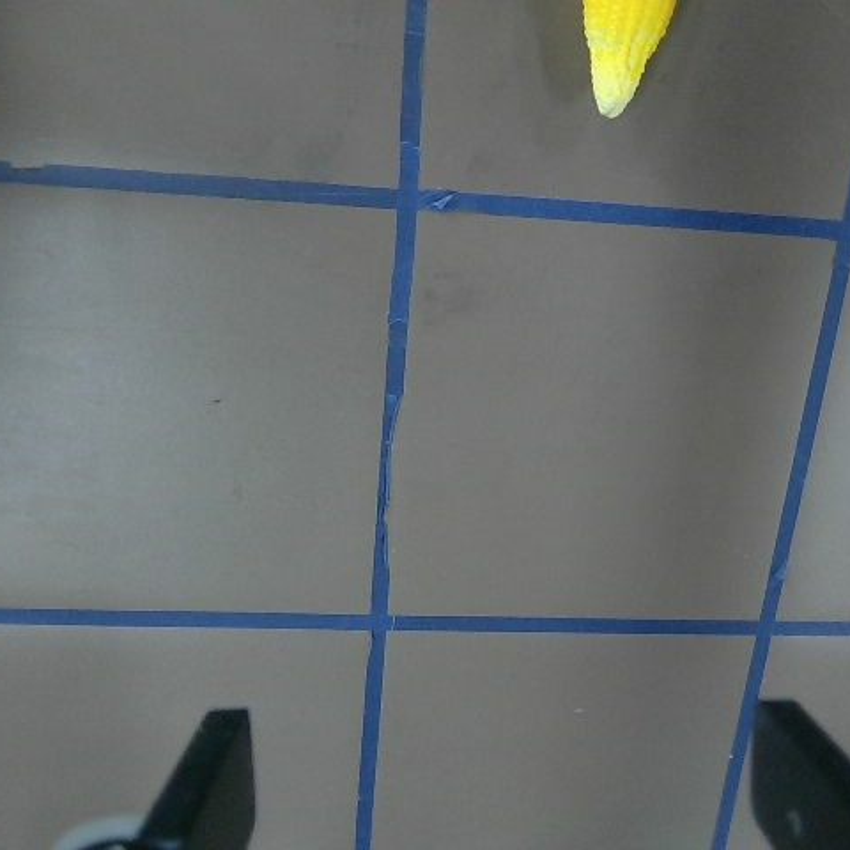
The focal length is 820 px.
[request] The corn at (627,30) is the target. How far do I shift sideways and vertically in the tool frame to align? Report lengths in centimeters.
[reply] 7.1 cm right / 21.2 cm up
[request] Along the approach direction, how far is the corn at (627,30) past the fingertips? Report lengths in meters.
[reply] approx. 0.228 m
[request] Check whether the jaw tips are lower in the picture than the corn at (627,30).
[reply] yes
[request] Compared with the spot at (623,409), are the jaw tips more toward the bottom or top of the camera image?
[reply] bottom
